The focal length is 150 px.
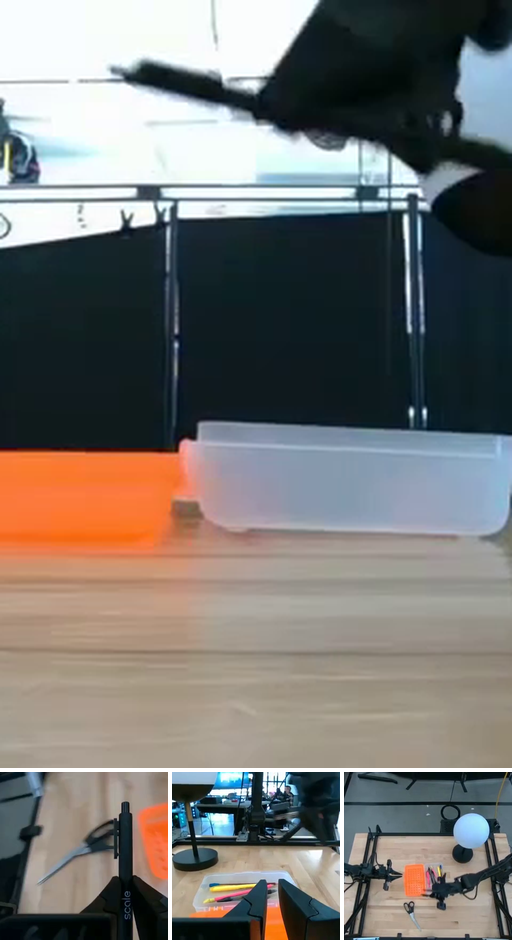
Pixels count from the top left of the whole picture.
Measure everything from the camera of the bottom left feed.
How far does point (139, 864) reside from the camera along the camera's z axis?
246mm

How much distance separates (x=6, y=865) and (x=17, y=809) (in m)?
0.160

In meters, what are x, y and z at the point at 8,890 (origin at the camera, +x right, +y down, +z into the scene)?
(-0.134, 0.063, 0.298)

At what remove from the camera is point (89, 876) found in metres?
0.271

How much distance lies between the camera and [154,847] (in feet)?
0.799

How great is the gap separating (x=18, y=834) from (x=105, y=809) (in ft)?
0.699

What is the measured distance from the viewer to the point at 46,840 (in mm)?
346

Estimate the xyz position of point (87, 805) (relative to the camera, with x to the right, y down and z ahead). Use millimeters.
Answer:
(8, -114, 349)

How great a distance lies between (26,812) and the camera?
0.410 metres

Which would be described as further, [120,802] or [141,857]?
[120,802]

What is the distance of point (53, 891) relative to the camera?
0.936 feet

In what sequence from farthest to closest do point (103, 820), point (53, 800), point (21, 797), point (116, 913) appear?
point (21, 797)
point (53, 800)
point (103, 820)
point (116, 913)

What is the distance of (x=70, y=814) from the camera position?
1.166ft

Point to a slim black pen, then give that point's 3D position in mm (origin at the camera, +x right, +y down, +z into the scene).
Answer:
[124, 846], at (27, -6, 99)

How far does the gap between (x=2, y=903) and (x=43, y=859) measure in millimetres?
103

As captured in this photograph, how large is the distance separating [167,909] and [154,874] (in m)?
0.183

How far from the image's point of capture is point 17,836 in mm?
383

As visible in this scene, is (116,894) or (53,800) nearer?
(116,894)
